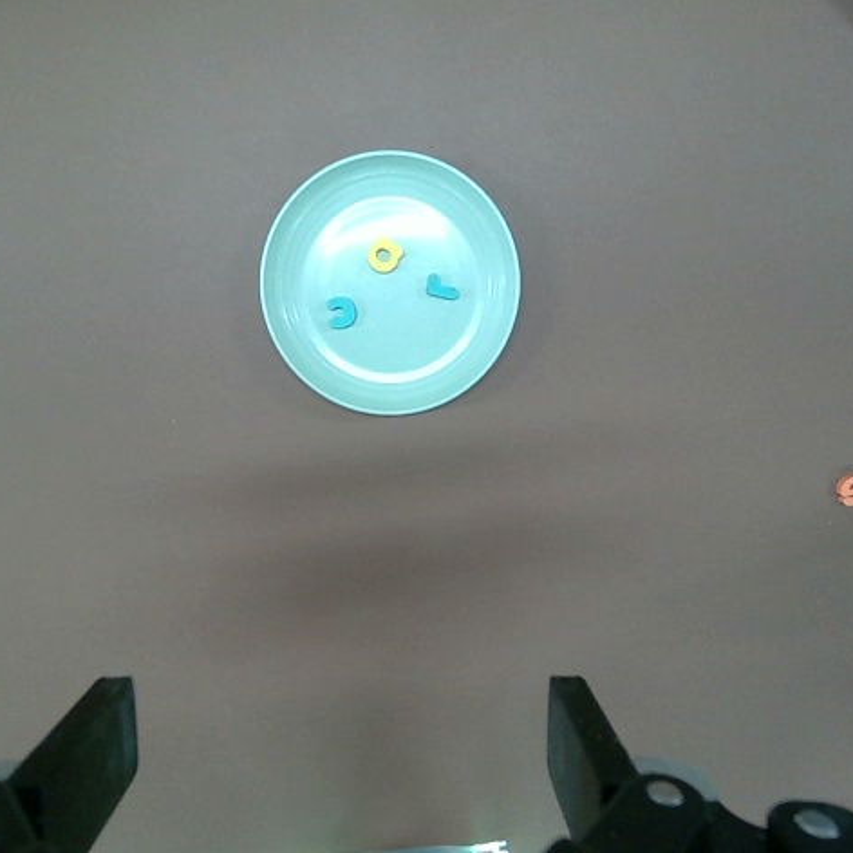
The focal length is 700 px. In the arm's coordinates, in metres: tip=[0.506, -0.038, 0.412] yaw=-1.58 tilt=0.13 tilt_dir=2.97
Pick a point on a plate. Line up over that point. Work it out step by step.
Plate: pixel (389, 279)
Going straight down, the gripper lands at: (386, 394)
Offset right in the image ≈ 0.003 m
Offset up in the image ≈ 0.089 m
Image right, in the arm's axes = (cos(yaw), sin(yaw)) = (cos(-1.58), sin(-1.58)) = (-0.009, -1.000)
Image up, in the arm's axes = (-sin(yaw), cos(yaw)) = (1.000, -0.009)
Move = offset right × image right + offset up × image up = 0.003 × (-0.009, -1.000) + 0.089 × (1.000, -0.009) = (0.089, -0.004) m
Goal = tip + move = (0.506, -0.038) + (0.089, -0.004) = (0.595, -0.042) m
Length of the move = √(0.089² + (-0.004)²) = 0.089 m
Lined up to begin with (within 0.02 m)? 0.089 ≥ 0.02, so no
